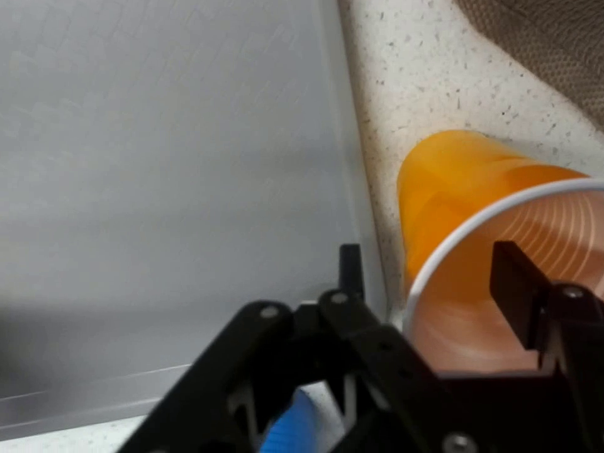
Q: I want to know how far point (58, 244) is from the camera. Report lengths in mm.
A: 258mm
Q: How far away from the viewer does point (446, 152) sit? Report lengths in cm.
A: 19.2cm
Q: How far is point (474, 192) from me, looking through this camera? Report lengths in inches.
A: 5.6in
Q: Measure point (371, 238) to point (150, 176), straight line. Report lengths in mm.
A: 118mm
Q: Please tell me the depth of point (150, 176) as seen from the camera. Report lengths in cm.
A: 23.9cm
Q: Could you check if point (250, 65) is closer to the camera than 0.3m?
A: yes
